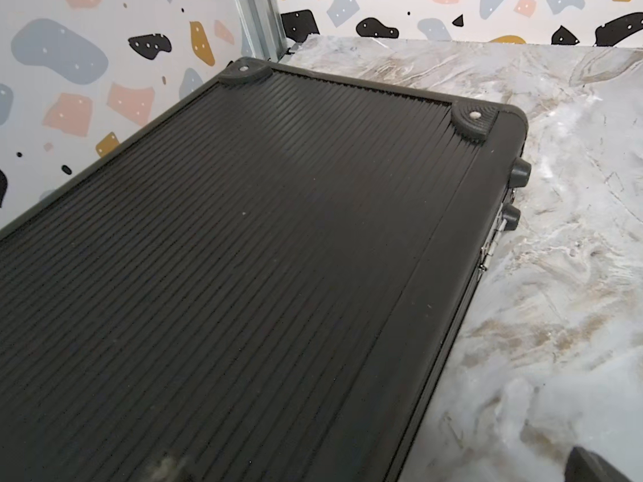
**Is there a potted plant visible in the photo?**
No, there is not.

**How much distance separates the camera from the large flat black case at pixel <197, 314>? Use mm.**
155 millimeters

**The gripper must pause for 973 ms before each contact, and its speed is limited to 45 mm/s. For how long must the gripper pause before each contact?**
973 ms.

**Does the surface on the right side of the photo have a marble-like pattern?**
Yes, the surface has a marble-like pattern.

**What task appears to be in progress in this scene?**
Possibly handling or opening a case.

